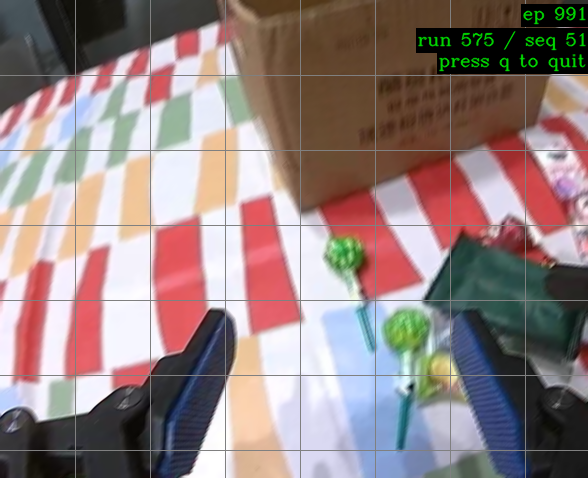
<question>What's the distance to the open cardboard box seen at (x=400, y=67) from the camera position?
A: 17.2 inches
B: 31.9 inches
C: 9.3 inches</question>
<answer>C: 9.3 inches</answer>
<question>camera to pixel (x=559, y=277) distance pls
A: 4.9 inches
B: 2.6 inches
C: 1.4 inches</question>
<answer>A: 4.9 inches</answer>
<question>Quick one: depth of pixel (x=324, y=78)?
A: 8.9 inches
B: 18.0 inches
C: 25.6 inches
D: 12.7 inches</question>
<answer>A: 8.9 inches</answer>
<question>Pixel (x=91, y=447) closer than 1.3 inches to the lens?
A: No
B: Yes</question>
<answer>A: No</answer>
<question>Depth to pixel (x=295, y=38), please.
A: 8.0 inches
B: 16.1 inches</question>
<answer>A: 8.0 inches</answer>
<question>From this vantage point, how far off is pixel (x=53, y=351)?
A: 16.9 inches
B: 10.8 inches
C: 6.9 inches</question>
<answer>B: 10.8 inches</answer>
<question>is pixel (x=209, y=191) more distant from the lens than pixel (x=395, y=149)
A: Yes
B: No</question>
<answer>A: Yes</answer>
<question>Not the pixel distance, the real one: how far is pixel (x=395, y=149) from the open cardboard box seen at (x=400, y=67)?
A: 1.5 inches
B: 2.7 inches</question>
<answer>B: 2.7 inches</answer>
